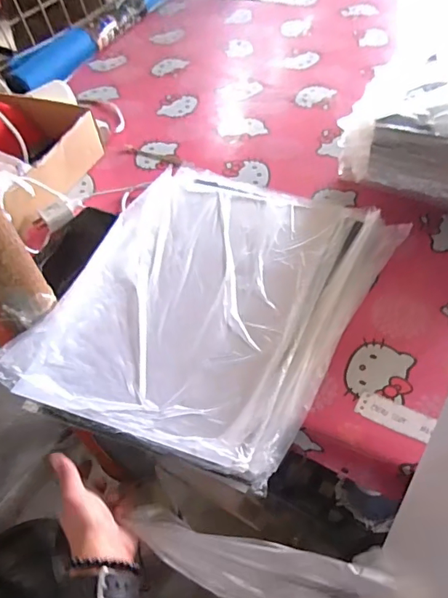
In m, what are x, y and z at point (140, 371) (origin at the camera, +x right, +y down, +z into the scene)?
(-0.088, 0.084, 0.500)

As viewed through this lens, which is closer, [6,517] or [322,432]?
[322,432]

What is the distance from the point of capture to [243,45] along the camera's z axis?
3.540 ft

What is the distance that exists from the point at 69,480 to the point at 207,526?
839mm

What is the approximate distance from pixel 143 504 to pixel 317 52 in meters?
0.942

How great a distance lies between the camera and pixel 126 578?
358 mm

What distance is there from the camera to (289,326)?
50.3cm

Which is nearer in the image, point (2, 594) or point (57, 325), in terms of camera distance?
point (57, 325)

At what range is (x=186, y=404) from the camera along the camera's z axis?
0.464 metres

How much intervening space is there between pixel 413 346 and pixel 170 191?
1.282 feet

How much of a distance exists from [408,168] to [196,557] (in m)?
0.514

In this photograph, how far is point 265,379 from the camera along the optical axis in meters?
0.466

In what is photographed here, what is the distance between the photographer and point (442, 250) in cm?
61.8

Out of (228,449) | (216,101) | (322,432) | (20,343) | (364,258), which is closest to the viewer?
(228,449)

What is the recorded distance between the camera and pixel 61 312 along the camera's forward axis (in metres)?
0.552

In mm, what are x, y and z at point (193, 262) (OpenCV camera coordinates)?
(-34, -37, 602)

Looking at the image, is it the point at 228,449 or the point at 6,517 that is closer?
the point at 228,449

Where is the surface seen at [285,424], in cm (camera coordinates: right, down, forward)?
(6.3, 12.8, 44.4)

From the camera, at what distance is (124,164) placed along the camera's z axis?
0.836 meters

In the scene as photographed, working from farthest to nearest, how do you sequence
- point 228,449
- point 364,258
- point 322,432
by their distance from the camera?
point 364,258, point 322,432, point 228,449

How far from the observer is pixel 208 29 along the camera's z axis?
115.8cm

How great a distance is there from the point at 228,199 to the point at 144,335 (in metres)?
0.245

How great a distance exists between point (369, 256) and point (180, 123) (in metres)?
0.482
